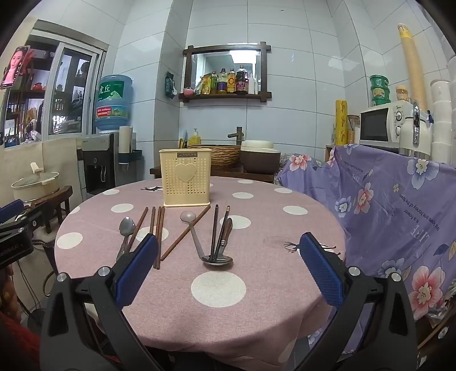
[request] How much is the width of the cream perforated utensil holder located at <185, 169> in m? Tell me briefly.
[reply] Measured across, the cream perforated utensil holder located at <185, 169> comes to 0.128 m.
